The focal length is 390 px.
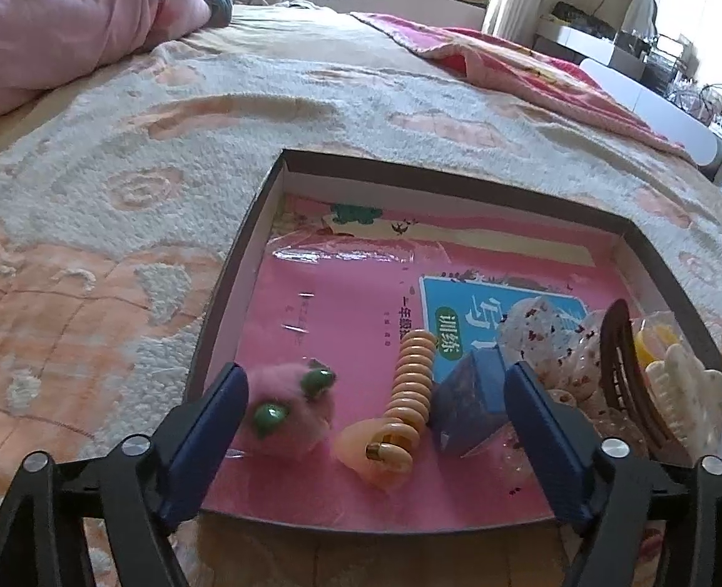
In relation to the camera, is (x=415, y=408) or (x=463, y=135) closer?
(x=415, y=408)

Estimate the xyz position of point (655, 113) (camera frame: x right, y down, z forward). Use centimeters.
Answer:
(146.1, -87.1, 134.0)

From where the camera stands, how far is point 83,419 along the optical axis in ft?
0.439

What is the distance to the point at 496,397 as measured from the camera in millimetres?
129

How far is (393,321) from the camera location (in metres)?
0.203

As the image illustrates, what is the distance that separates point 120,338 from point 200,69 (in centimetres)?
49.5

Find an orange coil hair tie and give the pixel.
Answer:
[409, 391]

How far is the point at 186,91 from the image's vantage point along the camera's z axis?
16.12 inches

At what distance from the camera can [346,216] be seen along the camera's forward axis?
0.263m

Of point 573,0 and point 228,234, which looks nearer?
point 228,234

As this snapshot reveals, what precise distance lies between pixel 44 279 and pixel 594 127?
902 millimetres

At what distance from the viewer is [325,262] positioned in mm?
227

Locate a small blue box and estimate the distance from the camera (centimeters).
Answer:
(465, 404), 13.8 centimeters

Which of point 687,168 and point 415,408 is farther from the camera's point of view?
point 687,168

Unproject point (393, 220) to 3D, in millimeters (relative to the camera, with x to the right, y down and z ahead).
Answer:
(23, -52, 269)

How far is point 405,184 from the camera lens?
267mm

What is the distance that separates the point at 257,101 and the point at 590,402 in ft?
1.365

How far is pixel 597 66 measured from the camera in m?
1.662

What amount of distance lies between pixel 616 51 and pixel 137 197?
96.24 inches
